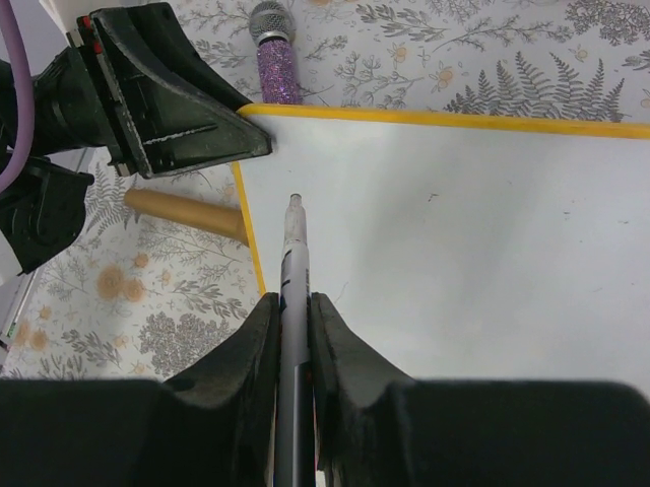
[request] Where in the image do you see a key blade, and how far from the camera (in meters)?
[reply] I don't see a key blade.
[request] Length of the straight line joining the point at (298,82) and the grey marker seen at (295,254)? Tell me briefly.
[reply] Straight-line distance, the point at (298,82) to the grey marker seen at (295,254): 0.417 m.
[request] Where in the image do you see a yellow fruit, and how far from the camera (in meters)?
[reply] I can't find the yellow fruit in this picture.
